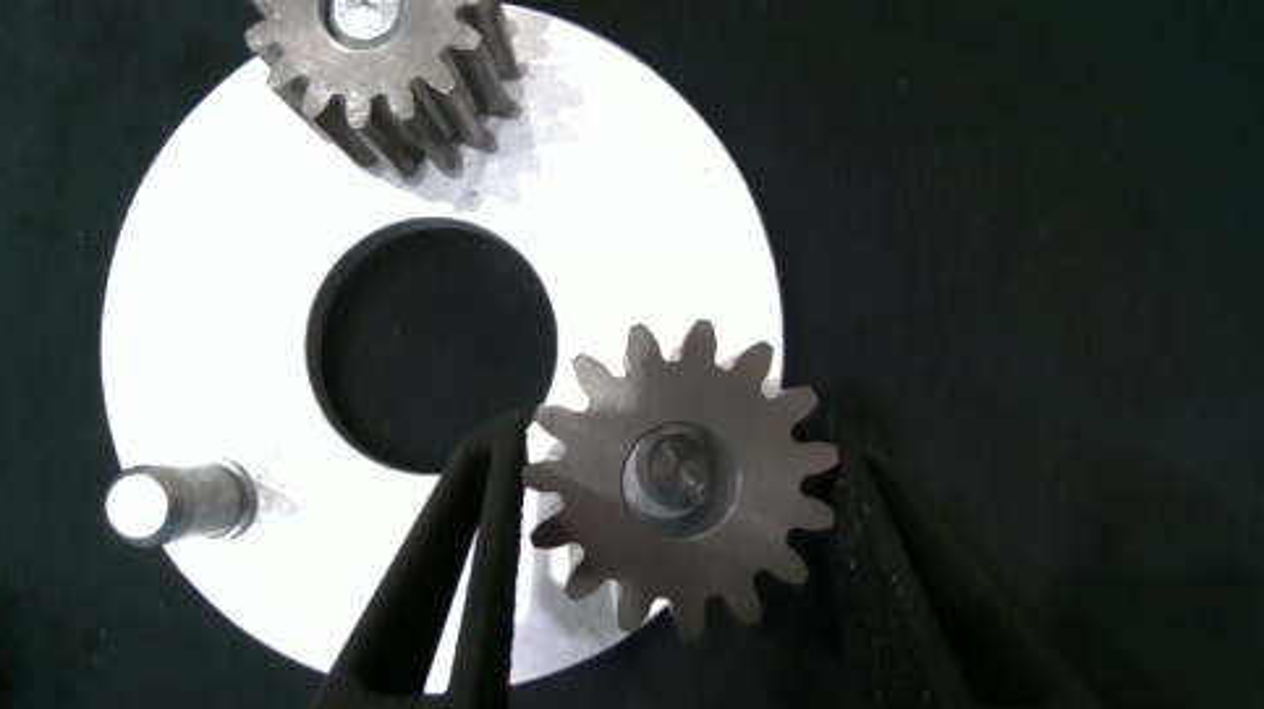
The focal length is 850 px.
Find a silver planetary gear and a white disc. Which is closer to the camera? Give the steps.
Silver planetary gear: at (393, 69), depth ≈ 13.8 cm
White disc: at (608, 192), depth ≈ 16.3 cm
Depths: 13.8 < 16.3
Closer to the camera: silver planetary gear
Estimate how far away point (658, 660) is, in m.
0.172
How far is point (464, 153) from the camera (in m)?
0.164
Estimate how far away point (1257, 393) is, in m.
0.166
